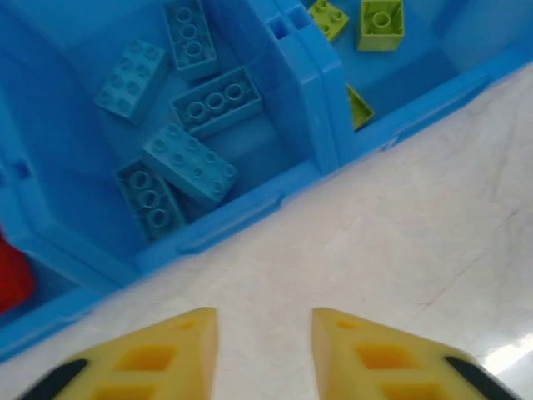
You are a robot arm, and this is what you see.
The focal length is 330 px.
A pointer held at the small blue brick at <184, 162> should indicate the green brick at <381, 29>. Which way in the image does it aim horizontally, left or right?
right
Suppose the robot picks up the green brick at <381, 29>, then the small blue brick at <184, 162>. Which way does its hand move between the picks, left or right?
left
With scissors working up from the picture's bottom, which of the green brick at <381, 29> or the small blue brick at <184, 162> do they reach first?
the small blue brick
